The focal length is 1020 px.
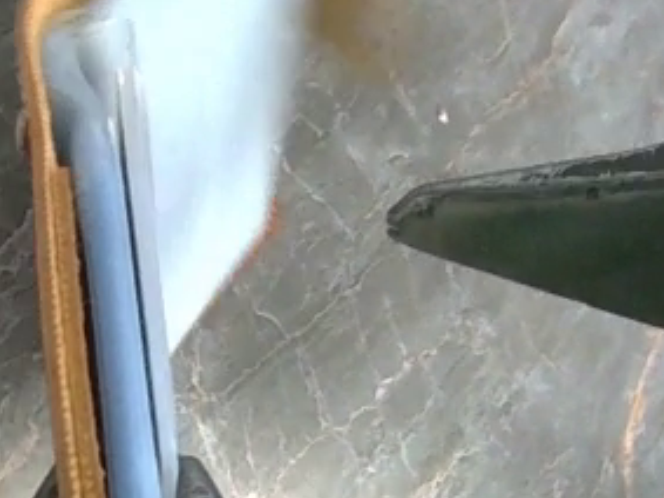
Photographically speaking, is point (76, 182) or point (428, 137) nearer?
point (76, 182)

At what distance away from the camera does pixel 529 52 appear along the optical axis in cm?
29.5

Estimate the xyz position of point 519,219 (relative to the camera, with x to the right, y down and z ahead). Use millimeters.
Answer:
(32, -5, 187)

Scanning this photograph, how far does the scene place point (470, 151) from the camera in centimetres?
28.3

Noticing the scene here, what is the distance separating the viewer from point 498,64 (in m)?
0.286

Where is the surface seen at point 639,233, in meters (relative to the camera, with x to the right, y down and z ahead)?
(0.052, -0.002, 0.188)

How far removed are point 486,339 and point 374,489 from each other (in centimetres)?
5.7

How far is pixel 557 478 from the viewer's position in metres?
0.339

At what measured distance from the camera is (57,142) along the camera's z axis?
0.100 meters

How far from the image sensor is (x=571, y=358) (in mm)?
334

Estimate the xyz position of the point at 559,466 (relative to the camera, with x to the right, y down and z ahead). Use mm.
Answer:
(71, 70, 338)

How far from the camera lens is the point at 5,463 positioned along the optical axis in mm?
189

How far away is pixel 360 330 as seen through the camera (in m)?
0.260

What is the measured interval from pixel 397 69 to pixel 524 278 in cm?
7.5

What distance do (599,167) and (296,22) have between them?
8.0cm

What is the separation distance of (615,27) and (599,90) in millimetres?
19

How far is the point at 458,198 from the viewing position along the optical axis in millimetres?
186

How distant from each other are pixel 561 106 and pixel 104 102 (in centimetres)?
22.5

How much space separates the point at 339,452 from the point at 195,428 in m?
0.049
